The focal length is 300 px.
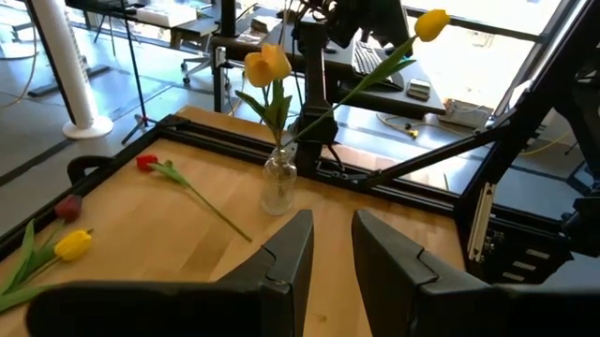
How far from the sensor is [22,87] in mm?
2386

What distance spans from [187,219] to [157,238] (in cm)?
6.1

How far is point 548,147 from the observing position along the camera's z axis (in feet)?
9.886

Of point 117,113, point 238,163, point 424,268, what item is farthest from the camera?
point 117,113

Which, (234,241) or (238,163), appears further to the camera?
(238,163)

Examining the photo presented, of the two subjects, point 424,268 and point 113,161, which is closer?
point 424,268

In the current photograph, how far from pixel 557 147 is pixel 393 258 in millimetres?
3989

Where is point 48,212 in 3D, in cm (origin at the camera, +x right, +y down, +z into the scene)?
(-41.6, 6.6, 49.0)

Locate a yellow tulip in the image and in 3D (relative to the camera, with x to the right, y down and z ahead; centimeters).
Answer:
[431, 22], at (16.8, -19.5, 39.3)

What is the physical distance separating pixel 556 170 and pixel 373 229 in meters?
3.502

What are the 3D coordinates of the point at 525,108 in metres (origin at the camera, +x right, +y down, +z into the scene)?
(0.376, -0.107, 0.507)

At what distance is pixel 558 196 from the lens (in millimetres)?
2432

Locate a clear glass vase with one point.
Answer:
(279,183)

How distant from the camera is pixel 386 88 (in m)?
1.060

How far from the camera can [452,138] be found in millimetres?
2931

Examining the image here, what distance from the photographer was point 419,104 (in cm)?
100.8

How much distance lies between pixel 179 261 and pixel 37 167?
6.145ft

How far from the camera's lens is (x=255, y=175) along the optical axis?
682 millimetres

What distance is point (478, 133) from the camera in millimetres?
560
